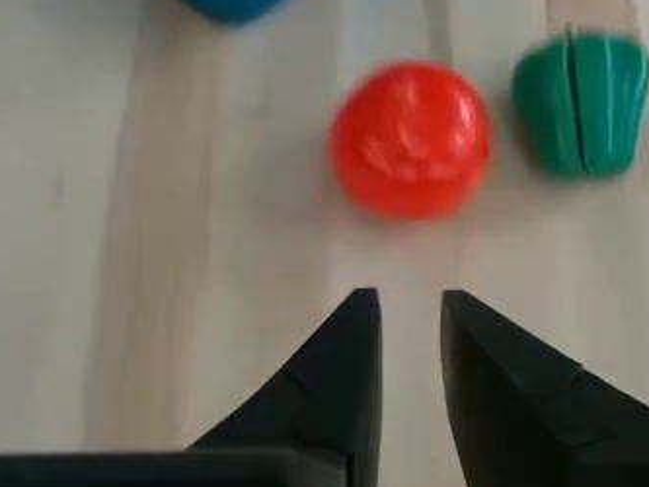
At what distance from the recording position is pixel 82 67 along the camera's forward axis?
0.783 ft

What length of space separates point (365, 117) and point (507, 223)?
0.238 ft

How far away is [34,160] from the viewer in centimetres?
22.6

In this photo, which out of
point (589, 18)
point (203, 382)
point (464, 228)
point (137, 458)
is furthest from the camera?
point (589, 18)

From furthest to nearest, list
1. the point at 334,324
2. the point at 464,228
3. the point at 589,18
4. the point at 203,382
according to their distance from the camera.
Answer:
the point at 589,18, the point at 464,228, the point at 203,382, the point at 334,324

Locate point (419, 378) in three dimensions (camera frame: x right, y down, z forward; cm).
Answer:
(3.2, 4.5, 21.4)

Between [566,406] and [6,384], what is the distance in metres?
0.186

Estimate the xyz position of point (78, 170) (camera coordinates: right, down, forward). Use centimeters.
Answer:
(-8.5, -2.6, 22.6)

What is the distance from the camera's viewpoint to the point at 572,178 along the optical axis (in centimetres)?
22.6

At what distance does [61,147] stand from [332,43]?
0.109 m

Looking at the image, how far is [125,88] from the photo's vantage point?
238 millimetres

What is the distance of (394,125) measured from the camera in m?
0.198

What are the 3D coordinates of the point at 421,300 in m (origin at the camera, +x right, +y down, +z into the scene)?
(0.034, 0.020, 0.222)

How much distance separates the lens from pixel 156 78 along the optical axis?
240 millimetres

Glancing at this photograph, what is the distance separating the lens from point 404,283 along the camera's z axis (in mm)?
224

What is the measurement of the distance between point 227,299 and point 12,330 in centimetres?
6.7

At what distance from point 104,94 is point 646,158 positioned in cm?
21.3

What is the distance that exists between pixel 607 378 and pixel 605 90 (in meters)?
0.101

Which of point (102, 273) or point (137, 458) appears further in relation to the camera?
point (102, 273)

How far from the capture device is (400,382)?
21.3 cm

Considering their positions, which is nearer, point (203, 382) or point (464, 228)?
point (203, 382)

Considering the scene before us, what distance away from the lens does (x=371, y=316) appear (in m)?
0.094
